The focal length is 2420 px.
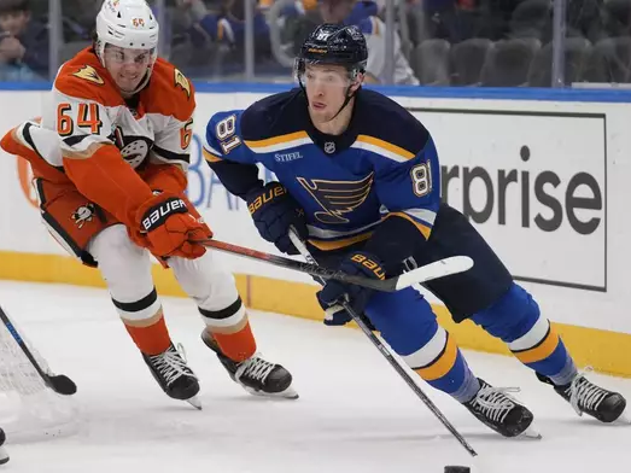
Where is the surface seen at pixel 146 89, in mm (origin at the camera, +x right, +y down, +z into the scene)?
(-459, -398, 6588)

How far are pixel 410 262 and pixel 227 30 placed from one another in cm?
445

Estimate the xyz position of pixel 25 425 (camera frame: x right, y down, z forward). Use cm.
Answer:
(-74, 49, 623)

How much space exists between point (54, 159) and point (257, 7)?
3.47m

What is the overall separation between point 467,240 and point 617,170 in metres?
1.52

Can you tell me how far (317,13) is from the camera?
955cm

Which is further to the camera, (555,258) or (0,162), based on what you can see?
(0,162)

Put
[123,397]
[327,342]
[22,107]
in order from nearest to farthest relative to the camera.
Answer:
[123,397] < [327,342] < [22,107]

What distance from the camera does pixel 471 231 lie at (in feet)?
19.8

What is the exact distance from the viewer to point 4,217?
1131 cm

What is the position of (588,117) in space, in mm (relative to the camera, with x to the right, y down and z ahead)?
(848, -370, 7533)

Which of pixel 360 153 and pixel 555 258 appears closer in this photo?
pixel 360 153

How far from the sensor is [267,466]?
5740 mm

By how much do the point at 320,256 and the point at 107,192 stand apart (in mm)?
592

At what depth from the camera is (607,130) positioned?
7435mm

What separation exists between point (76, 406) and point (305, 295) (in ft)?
8.39

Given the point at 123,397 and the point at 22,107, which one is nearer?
the point at 123,397

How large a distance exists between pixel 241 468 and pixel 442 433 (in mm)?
688

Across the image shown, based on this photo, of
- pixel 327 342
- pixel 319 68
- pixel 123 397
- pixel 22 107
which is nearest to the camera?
pixel 319 68

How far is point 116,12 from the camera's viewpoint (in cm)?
634

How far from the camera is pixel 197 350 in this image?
845cm

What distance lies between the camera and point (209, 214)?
10098 millimetres

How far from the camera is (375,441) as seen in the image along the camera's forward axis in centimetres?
614
